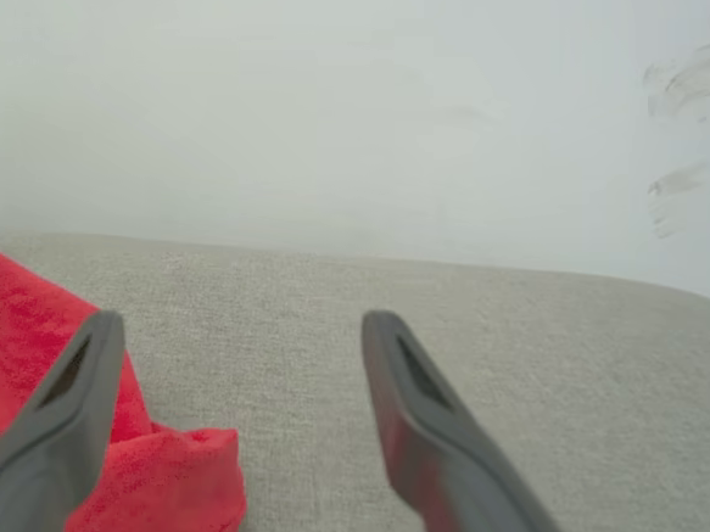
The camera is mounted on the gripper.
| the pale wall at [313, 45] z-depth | 532 millimeters |
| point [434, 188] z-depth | 601 millimeters |
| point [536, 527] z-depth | 69 millimeters |
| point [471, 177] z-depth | 601 millimeters |
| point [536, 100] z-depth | 575 millimeters |
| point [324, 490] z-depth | 225 millimeters |
